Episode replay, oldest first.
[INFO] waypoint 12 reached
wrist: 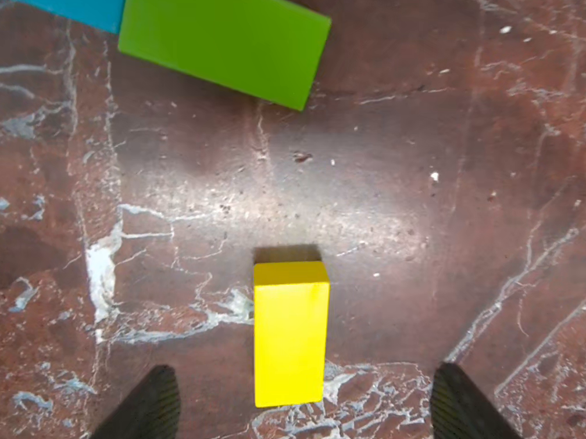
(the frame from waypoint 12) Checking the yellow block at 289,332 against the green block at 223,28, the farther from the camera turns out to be the yellow block.
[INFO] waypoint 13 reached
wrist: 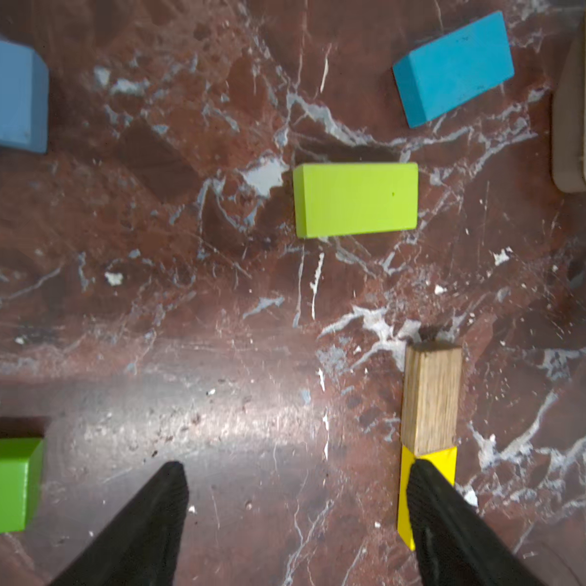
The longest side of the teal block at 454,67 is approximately 6.4 centimetres.
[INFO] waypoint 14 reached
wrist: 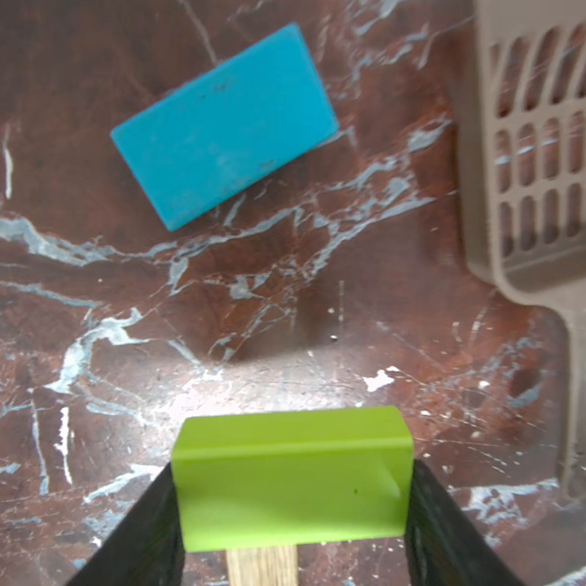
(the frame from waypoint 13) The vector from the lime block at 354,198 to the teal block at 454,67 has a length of 8.1 centimetres.
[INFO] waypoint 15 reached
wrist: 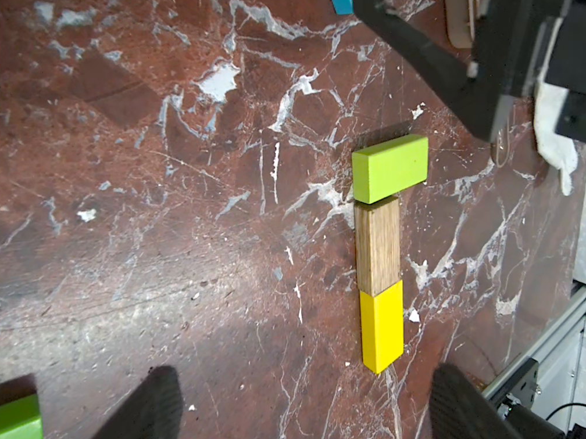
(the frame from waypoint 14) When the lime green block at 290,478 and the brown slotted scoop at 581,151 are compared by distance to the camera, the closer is the lime green block.
